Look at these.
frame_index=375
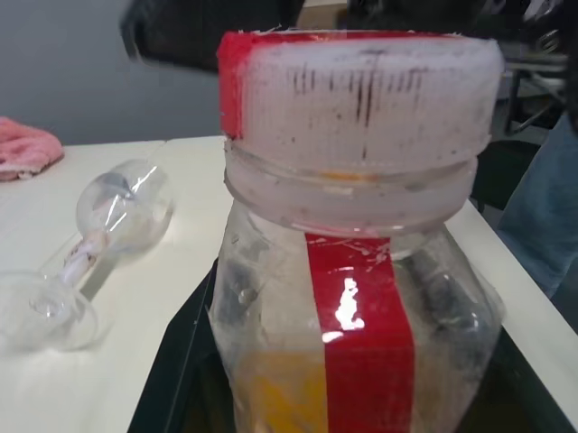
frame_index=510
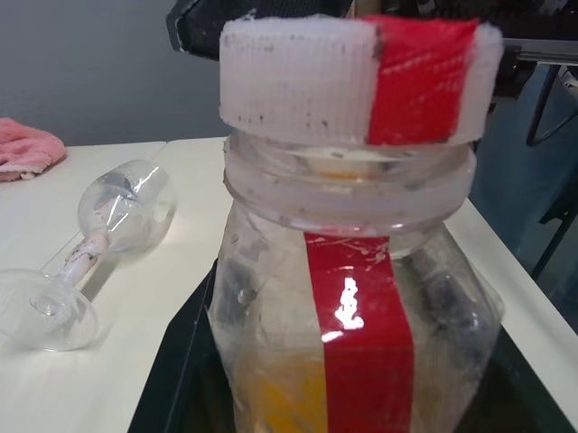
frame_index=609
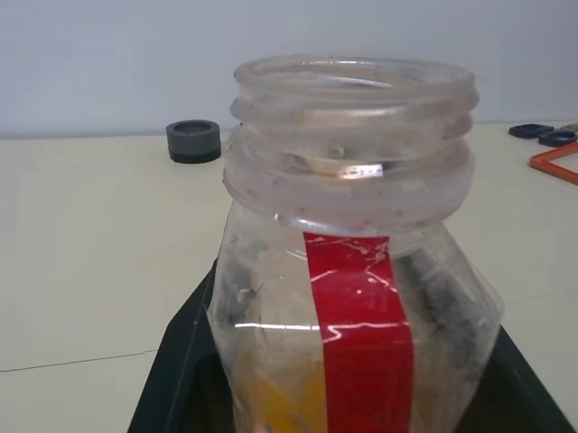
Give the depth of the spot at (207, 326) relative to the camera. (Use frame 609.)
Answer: The camera sees the spot at (207, 326) at a depth of 6.8 centimeters.
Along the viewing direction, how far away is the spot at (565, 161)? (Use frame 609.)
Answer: Relative to the camera, the spot at (565, 161) sits at a depth of 44.2 centimeters.
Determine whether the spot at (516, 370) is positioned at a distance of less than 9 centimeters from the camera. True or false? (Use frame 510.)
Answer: True
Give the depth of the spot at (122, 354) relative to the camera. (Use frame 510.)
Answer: The distance between the lens and the spot at (122, 354) is 22.8 centimeters.
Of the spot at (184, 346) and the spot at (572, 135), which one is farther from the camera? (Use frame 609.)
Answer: Ranking the spot at (572, 135) and the spot at (184, 346) by depth, the farther comes out as the spot at (572, 135).
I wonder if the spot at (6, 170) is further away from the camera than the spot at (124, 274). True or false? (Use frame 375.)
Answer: True
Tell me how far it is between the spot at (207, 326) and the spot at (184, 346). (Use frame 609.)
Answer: Measured in 3D, the distance from the spot at (207, 326) to the spot at (184, 346) is 0.6 centimeters.
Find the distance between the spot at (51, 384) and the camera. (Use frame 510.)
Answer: Looking through the camera, the spot at (51, 384) is about 21.3 centimeters away.
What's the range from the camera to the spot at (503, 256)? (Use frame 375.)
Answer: The depth of the spot at (503, 256) is 29.9 centimeters.
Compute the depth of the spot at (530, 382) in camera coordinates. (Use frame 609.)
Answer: The camera depth at the spot at (530, 382) is 6.3 centimeters.
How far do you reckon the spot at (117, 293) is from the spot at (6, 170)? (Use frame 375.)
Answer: The distance separating the spot at (117, 293) and the spot at (6, 170) is roughly 35.6 centimeters.
